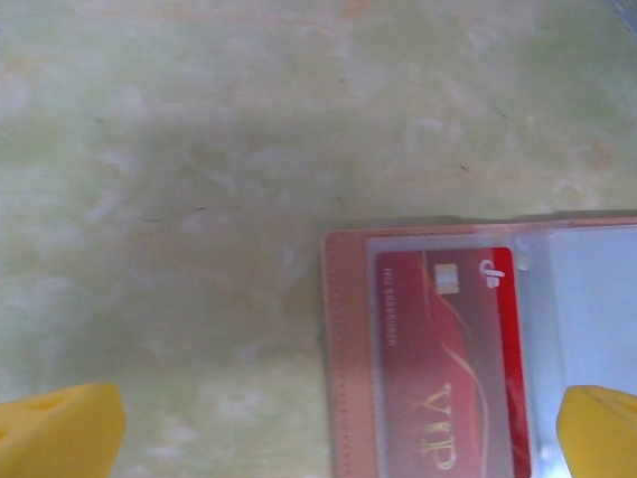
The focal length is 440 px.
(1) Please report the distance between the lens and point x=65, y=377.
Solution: I'd estimate 14.5 centimeters.
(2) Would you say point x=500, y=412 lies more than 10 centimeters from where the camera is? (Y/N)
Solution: Y
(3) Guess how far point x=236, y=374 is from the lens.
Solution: Close to 15.3 centimeters.
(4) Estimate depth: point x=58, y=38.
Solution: Estimated at 15.9 centimeters.
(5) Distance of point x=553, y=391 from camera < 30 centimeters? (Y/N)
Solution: Y
